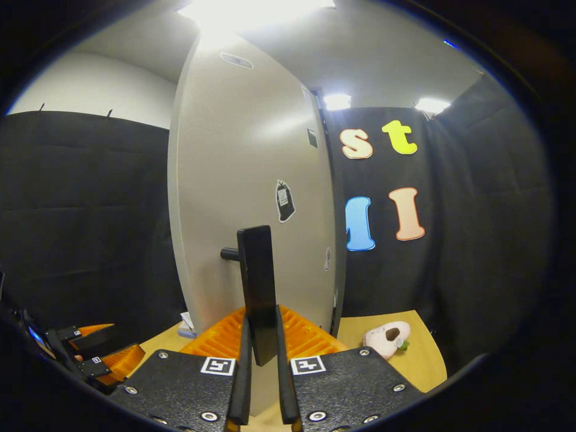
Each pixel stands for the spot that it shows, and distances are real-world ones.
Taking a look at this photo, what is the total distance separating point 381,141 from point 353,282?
87.6 centimetres

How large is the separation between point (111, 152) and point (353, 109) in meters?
1.253

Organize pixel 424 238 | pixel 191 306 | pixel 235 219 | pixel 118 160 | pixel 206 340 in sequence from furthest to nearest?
pixel 424 238
pixel 118 160
pixel 235 219
pixel 191 306
pixel 206 340

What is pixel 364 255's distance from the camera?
0.898 meters

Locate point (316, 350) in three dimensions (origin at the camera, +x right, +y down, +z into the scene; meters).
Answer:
(0.019, 0.084, 0.082)

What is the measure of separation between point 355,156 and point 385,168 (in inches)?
7.09

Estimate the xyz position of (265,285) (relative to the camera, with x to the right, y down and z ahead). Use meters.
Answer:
(-0.016, 0.059, 0.135)

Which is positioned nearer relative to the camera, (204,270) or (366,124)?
(204,270)

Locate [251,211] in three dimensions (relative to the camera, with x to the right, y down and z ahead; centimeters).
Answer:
(-3.3, -0.5, 17.2)

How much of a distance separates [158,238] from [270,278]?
611mm

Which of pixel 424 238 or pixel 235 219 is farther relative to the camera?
pixel 424 238

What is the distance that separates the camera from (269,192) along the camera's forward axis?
0.196 metres

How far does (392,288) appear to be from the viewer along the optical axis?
0.830m

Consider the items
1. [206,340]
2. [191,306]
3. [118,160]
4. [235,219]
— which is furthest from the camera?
[118,160]

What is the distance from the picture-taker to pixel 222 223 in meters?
0.142

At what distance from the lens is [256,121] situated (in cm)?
18.8

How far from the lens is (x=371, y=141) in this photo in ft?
3.109

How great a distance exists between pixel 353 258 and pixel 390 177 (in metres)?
0.516

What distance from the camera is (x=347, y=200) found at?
95.6 cm

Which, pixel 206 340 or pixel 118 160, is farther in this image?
pixel 118 160

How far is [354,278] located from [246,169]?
0.915m

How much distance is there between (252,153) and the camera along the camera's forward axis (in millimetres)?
180

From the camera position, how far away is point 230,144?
0.155 m
